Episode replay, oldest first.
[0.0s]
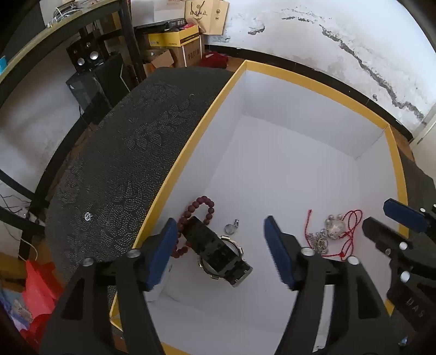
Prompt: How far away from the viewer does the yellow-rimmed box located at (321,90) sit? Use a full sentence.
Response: Looking through the camera, the yellow-rimmed box located at (321,90) is about 0.172 m away.

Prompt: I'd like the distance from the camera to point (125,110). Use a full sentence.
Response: The image puts point (125,110) at a depth of 0.296 m.

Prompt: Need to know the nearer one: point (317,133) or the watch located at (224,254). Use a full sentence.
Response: Point (317,133) and the watch located at (224,254) differ in depth, and the closer of them is the watch located at (224,254).

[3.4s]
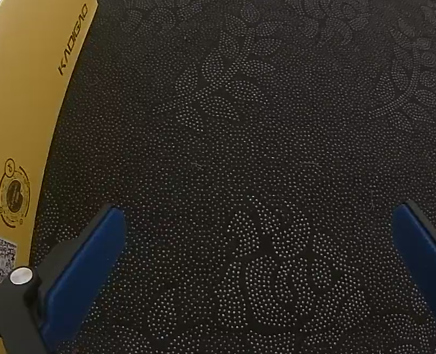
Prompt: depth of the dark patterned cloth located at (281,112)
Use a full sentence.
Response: The dark patterned cloth located at (281,112) sits 0.235 m from the camera.

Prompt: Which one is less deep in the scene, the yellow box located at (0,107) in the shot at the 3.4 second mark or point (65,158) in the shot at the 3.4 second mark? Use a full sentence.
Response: Of point (65,158) in the shot at the 3.4 second mark and the yellow box located at (0,107) in the shot at the 3.4 second mark, the one nearer the lens is the yellow box located at (0,107) in the shot at the 3.4 second mark.

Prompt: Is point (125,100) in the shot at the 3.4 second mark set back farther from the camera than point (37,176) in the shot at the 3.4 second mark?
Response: yes

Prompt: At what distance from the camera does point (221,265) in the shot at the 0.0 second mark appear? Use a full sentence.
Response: Relative to the camera, point (221,265) in the shot at the 0.0 second mark sits at a depth of 0.126 m.

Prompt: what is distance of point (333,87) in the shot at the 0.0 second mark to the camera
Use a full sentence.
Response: From the lens, point (333,87) in the shot at the 0.0 second mark is about 1.086 m away.

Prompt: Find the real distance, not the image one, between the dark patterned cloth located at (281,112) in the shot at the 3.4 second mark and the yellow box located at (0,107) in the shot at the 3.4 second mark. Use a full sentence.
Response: Measured point to point, the dark patterned cloth located at (281,112) in the shot at the 3.4 second mark and the yellow box located at (0,107) in the shot at the 3.4 second mark are 0.187 m apart.

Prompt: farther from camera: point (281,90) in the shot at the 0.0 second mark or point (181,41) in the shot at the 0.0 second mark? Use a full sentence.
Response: Of point (281,90) in the shot at the 0.0 second mark and point (181,41) in the shot at the 0.0 second mark, the one with the larger depth is point (181,41) in the shot at the 0.0 second mark.

